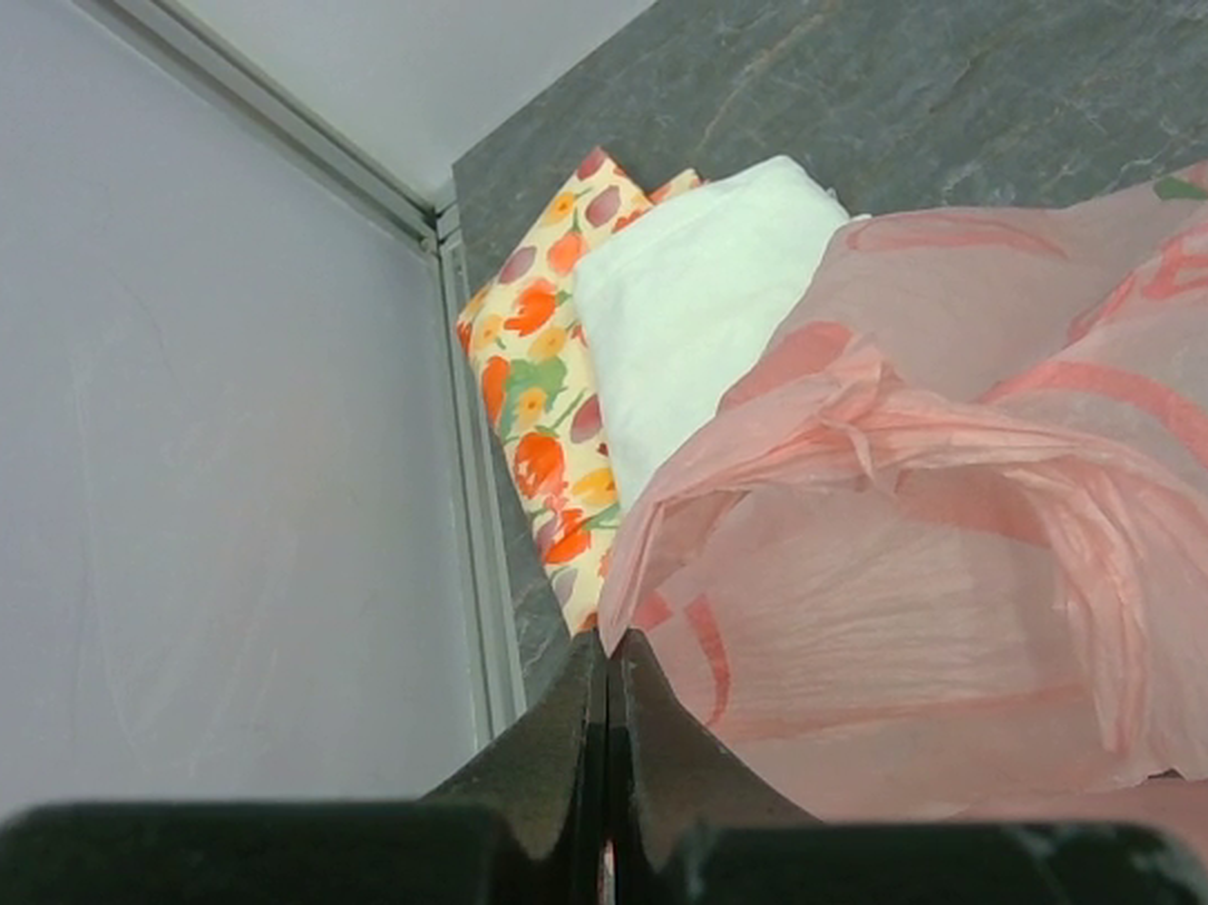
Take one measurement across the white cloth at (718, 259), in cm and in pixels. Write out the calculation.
Physical size: about 14.8 cm
Opposite edges: (600, 388), (801, 170)
Size in pixels = sqrt((801 - 600)^2 + (388 - 170)^2) = 297 px
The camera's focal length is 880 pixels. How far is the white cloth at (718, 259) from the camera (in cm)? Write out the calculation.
Depth = focal length * physical size / size in pixels = 880 * 14.8 / 297 = 43.9 cm
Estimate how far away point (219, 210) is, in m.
0.56
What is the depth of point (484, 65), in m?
0.64
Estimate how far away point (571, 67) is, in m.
0.65
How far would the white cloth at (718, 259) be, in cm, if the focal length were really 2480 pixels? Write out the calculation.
Depth = focal length * physical size / size in pixels = 2480 * 14.8 / 297 = 123.6 cm
